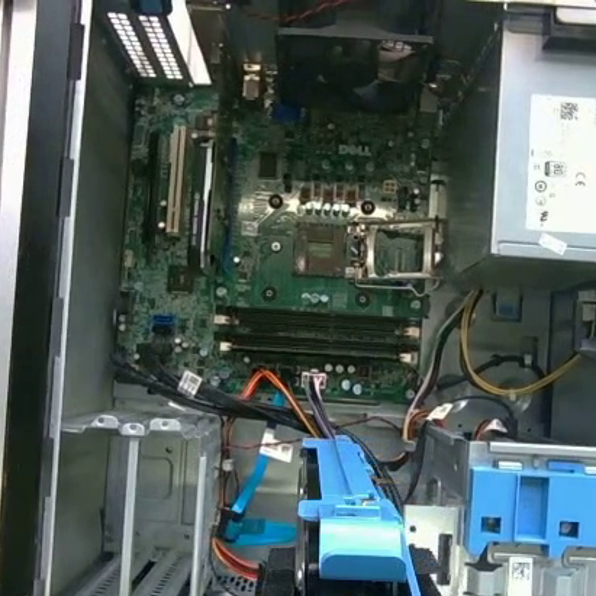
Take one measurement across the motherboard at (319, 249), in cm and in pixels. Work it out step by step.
Actual span ≈ 24.8 cm
Opposite edges: (125, 231), (437, 260)
Span in pixels = √((437 - 125)² + (260 - 231)²) = 313 px
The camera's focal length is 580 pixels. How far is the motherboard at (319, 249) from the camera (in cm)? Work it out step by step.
Distance = focal length · actual span / span in pixels = 580 · 24.8 / 313 = 46.0 cm
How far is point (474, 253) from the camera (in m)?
0.359
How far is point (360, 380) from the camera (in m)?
0.459
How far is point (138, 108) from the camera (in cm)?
46.4
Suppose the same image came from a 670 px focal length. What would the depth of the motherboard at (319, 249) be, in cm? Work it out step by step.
Distance = focal length · actual span / span in pixels = 670 · 24.8 / 313 = 53.1 cm
